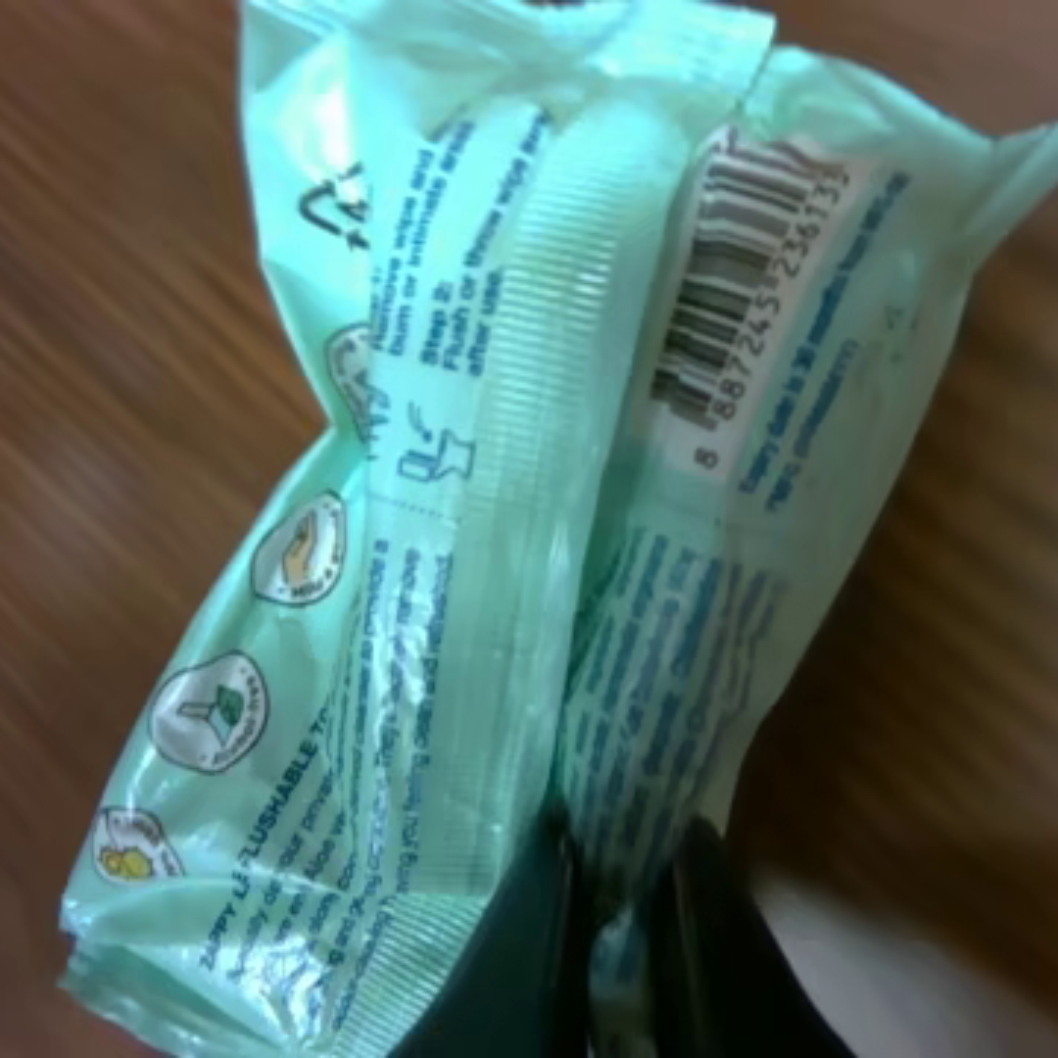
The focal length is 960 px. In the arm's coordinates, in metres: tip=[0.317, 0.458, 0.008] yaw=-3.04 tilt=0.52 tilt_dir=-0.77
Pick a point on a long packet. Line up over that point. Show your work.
Long packet: at (477, 130)
Going straight down, the gripper lands at: (621, 874)
Error right in the image ≈ -0.011 m
Error up in the image ≈ 0.070 m
Image right, in the arm's axes = (cos(yaw), sin(yaw)) = (cos(-3.04), sin(-3.04)) = (-0.995, -0.101)
Image up, in the arm's axes = (-sin(yaw), cos(yaw)) = (0.101, -0.995)
Move = error right * image right + error up * image up = -0.011 * (-0.995, -0.101) + 0.070 * (0.101, -0.995) = (0.018, -0.069) m
Goal = tip + move = (0.317, 0.458) + (0.018, -0.069) = (0.335, 0.389) m
Length of the move = sqrt(0.018^2 + (-0.069)^2) = 0.071 m
Lined up before moving (within 0.02 m)? 0.071 >= 0.02, so no
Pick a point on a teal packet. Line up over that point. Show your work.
Teal packet: at (627, 230)
Going straight down, the gripper lands at: (621, 874)
Error right in the image ≈ 0.004 m
Error up in the image ≈ 0.060 m
Image right, in the arm's axes = (cos(yaw), sin(yaw)) = (cos(-3.04), sin(-3.04)) = (-0.995, -0.101)
Image up, in the arm's axes = (-sin(yaw), cos(yaw)) = (0.101, -0.995)
Move = error right * image right + error up * image up = 0.004 * (-0.995, -0.101) + 0.060 * (0.101, -0.995) = (0.002, -0.060) m
Goal = tip + move = (0.317, 0.458) + (0.002, -0.060) = (0.319, 0.398) m
Length of the move = sqrt(0.002^2 + (-0.060)^2) = 0.060 m
Lined up before moving (within 0.02 m)? 0.060 >= 0.02, so no
